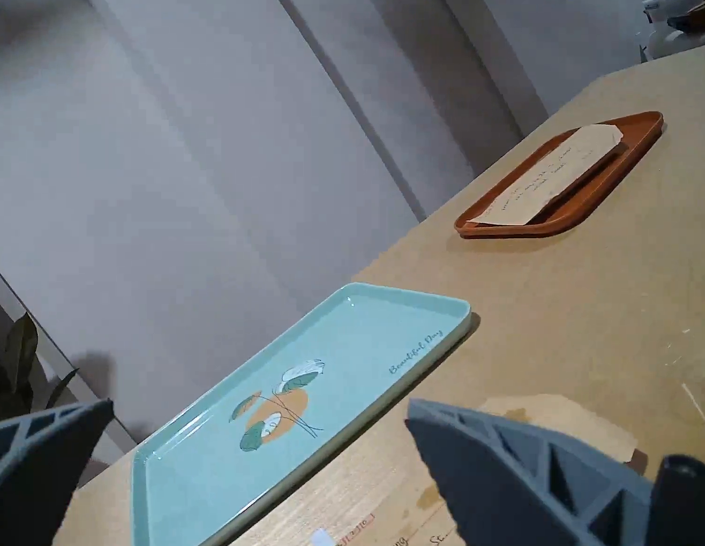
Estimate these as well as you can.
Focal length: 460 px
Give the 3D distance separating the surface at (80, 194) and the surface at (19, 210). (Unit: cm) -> 20.9 centimetres.
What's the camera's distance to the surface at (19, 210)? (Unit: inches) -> 51.4 inches.
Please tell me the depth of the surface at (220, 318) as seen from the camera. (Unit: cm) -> 161.4 centimetres.
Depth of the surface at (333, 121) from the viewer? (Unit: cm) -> 158.5 centimetres.
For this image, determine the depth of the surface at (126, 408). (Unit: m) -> 1.482 metres.
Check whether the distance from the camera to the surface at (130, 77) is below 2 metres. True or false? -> True.
